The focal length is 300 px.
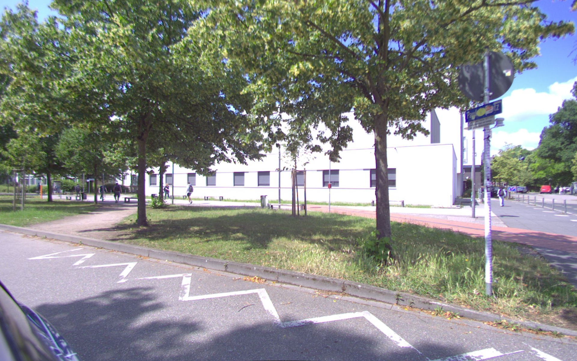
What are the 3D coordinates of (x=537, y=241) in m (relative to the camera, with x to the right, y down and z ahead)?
(6.17, 1.47, 7.31)

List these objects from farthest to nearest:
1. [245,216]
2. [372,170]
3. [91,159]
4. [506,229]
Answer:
1. [372,170]
2. [91,159]
3. [245,216]
4. [506,229]

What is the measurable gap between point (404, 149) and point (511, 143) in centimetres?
2198

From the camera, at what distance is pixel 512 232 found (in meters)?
8.86

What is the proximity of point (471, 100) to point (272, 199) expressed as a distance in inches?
960

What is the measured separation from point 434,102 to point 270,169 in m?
23.8

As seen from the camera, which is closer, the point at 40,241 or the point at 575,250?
the point at 575,250

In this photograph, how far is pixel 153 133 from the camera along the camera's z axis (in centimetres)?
1086

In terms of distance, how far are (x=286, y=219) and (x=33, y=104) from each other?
8.30 metres

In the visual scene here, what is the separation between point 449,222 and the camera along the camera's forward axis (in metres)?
11.7

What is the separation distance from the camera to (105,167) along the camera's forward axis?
67.8ft

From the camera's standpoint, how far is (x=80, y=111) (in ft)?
26.7

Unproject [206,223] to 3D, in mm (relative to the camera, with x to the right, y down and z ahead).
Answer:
(-2764, 1543, 10737)

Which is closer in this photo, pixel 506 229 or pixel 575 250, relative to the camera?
pixel 575 250

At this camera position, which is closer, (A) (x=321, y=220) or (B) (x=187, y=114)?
(B) (x=187, y=114)

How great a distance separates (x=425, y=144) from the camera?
79.4 ft

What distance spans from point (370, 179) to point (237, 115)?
18639 mm

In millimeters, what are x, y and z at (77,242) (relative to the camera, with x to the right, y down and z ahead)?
(-4944, 1455, 7176)

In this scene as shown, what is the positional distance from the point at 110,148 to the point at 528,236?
2367 cm

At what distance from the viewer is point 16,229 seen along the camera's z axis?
9098 millimetres

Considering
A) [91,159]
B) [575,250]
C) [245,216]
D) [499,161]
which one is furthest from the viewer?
[499,161]

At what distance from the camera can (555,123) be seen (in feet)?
179

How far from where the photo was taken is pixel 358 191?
2482cm
